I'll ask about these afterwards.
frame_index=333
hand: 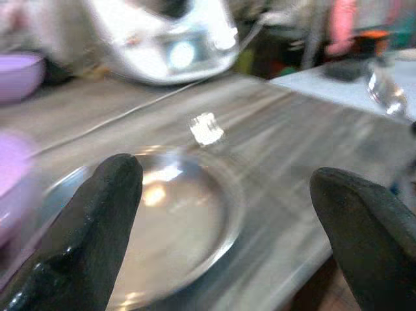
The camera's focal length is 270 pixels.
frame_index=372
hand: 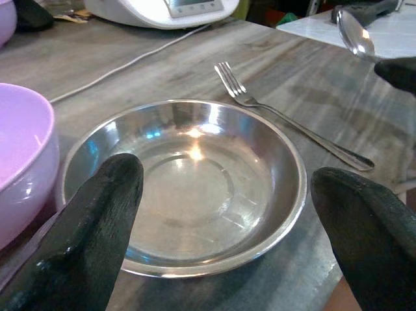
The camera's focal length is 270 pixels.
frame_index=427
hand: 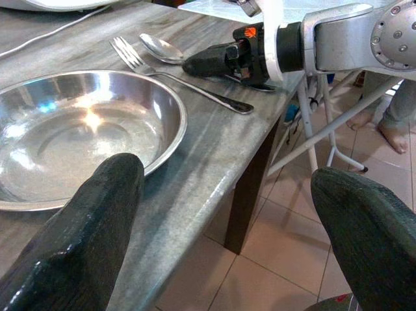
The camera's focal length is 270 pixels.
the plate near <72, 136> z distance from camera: 8.8 inches
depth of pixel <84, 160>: 8.2 inches
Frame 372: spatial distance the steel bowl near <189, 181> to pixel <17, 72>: 11.9 inches
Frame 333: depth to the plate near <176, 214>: 9.5 inches
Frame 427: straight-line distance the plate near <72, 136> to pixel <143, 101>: 2.7 inches
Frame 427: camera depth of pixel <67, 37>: 15.6 inches
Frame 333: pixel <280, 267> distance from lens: 8.1 inches
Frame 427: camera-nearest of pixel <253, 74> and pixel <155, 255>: pixel <155, 255>
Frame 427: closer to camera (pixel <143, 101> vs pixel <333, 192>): pixel <333, 192>
